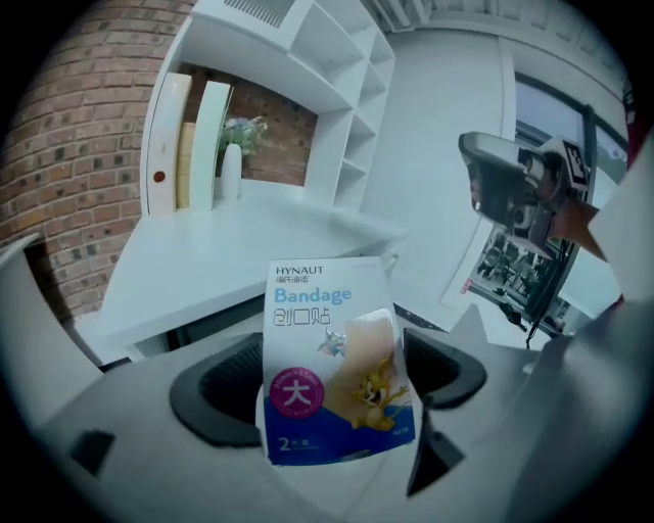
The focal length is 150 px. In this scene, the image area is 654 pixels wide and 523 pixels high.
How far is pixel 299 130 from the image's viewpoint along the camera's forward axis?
0.70 metres

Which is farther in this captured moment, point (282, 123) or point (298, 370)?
point (282, 123)

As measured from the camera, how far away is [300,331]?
9.4 cm

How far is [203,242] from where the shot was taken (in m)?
0.20

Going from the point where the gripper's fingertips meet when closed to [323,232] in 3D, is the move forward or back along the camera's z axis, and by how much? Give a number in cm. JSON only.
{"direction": "forward", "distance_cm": 25.6}

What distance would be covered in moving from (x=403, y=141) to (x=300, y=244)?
1.21 meters

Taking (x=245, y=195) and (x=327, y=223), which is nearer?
(x=327, y=223)

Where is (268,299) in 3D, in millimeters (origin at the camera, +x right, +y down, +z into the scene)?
(-43, 27, 100)

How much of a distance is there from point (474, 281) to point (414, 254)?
0.58 metres

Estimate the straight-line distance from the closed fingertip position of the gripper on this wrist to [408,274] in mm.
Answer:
1200

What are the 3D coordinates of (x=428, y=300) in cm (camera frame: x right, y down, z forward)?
(79.0, 33.2, 110.8)

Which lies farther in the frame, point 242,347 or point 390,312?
point 390,312

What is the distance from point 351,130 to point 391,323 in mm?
1042

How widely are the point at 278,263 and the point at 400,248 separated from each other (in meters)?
0.67

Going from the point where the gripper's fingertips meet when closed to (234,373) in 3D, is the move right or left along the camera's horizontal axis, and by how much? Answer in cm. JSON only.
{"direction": "left", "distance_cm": 5.9}

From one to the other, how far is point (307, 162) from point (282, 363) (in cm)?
102.5

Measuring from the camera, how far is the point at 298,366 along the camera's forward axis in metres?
0.08

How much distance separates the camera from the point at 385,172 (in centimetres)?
104.1

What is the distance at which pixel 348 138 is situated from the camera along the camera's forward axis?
32.89 inches

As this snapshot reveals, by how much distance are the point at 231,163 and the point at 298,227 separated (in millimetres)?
394

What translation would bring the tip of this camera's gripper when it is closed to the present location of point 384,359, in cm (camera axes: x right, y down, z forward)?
(2.7, 1.2, -2.1)

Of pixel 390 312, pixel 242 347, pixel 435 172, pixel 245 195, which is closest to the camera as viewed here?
pixel 242 347

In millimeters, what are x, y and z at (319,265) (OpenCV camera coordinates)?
(-8, 4, 111)

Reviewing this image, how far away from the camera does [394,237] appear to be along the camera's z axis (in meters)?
0.54

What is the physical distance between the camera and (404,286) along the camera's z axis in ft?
3.90

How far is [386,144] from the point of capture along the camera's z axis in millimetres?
978

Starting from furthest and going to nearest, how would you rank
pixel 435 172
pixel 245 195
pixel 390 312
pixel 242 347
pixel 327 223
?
pixel 435 172 > pixel 245 195 > pixel 327 223 > pixel 390 312 > pixel 242 347
